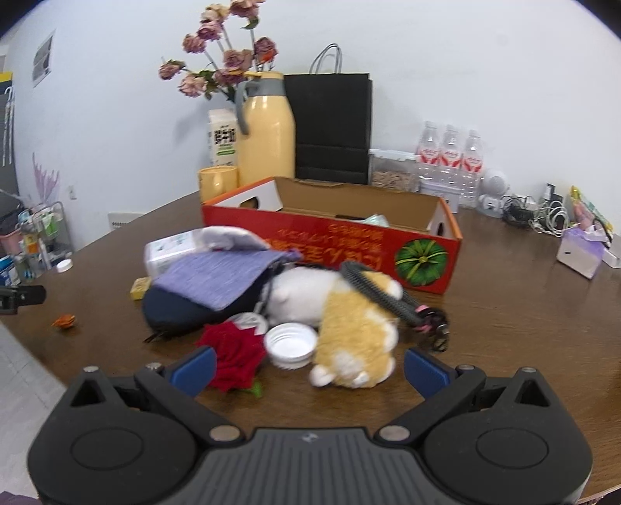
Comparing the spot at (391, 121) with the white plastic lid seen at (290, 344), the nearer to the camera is the white plastic lid seen at (290, 344).
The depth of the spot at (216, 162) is seventy-two centimetres.
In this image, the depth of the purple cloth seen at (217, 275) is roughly twenty-six centimetres.
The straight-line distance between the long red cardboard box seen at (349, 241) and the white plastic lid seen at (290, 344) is fifteen centimetres.
